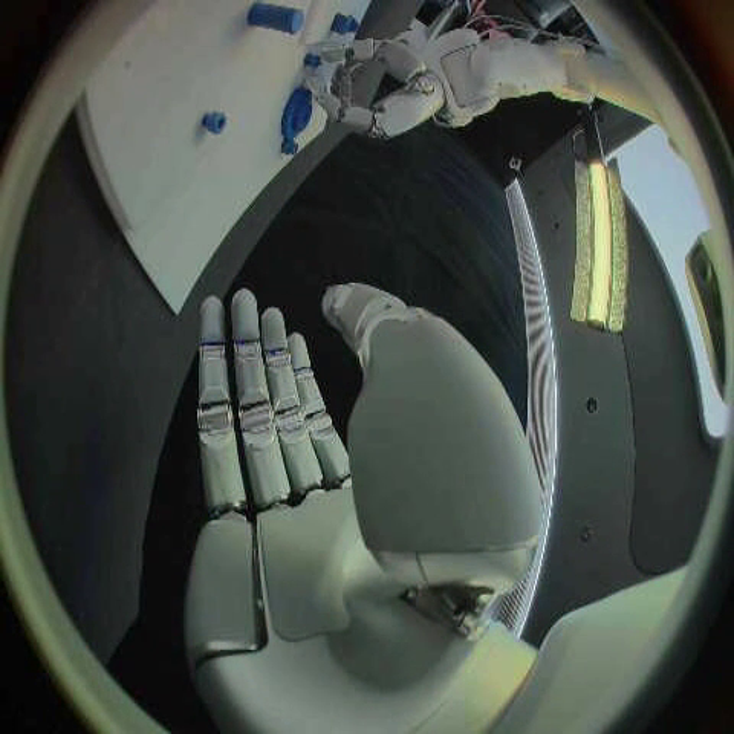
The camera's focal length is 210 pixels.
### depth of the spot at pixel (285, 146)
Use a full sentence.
The spot at pixel (285, 146) has a depth from the camera of 213 mm.

